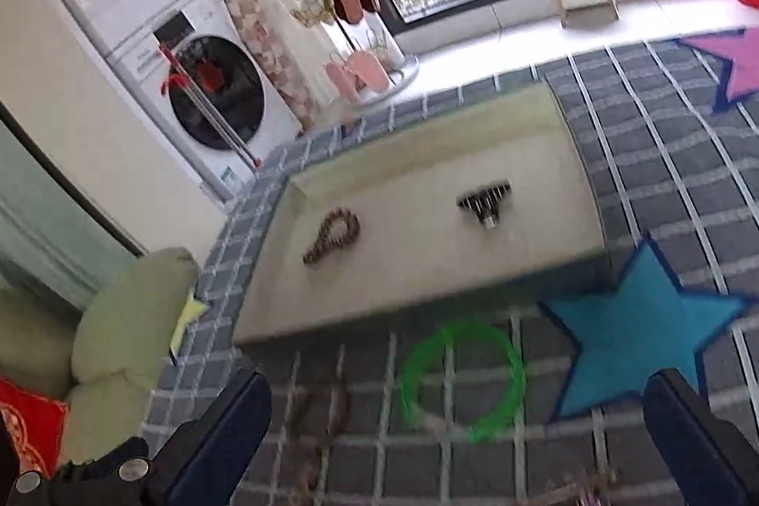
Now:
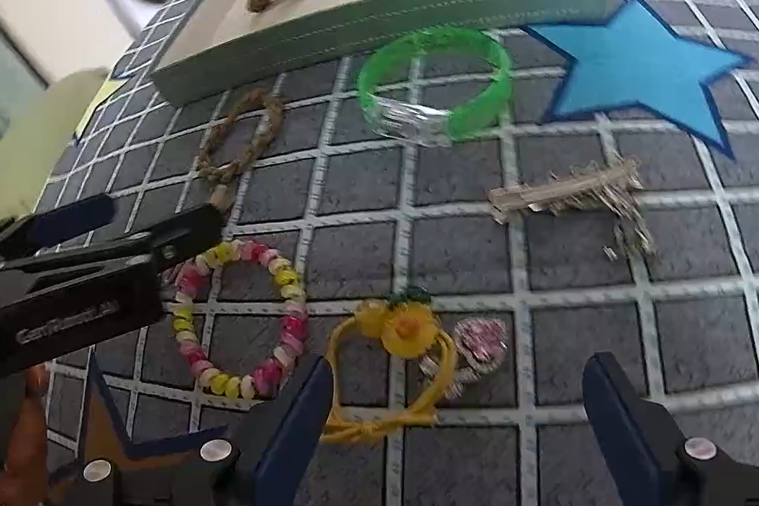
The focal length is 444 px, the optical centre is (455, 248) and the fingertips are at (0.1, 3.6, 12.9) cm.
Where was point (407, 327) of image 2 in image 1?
out of view
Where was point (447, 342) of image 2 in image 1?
out of view
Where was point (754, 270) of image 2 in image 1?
out of view
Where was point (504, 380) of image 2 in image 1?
out of view
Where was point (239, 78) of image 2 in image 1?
[307, 349]
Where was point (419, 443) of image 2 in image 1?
out of view
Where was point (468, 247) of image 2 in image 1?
out of view
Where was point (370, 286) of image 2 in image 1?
out of view
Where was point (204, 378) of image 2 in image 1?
out of view
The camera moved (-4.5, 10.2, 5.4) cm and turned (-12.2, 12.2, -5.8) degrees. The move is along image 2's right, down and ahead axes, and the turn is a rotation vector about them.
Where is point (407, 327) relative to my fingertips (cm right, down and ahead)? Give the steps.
Same point in image 1: out of view, so can't triangulate
Estimated depth ≈ 13.8 cm
Right of the camera = (x - centre x) · depth / focal length = (407 - 455) · 13.8 / 444 = -1.5 cm
Down from the camera = (y - centre y) · depth / focal length = (327 - 248) · 13.8 / 444 = 2.5 cm
Offset = (right, down, depth) - fingertips = (-1.5, 2.5, 13.8) - (0.1, 3.6, 12.9) = (-1.6, -1.1, 0.9) cm
If I closed now, would that point be between the fingertips? maybe
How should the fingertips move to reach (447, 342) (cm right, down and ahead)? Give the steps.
Same point in image 1: out of view, so can't triangulate
Estimated depth ≈ 13.4 cm
Right of the camera = (x - centre x) · depth / focal length = (447 - 455) · 13.4 / 444 = -0.2 cm
Down from the camera = (y - centre y) · depth / focal length = (342 - 248) · 13.4 / 444 = 2.8 cm
Offset = (right, down, depth) - fingertips = (-0.2, 2.8, 13.4) - (0.1, 3.6, 12.9) = (-0.3, -0.8, 0.5) cm
If I closed now, would that point be between the fingertips? maybe
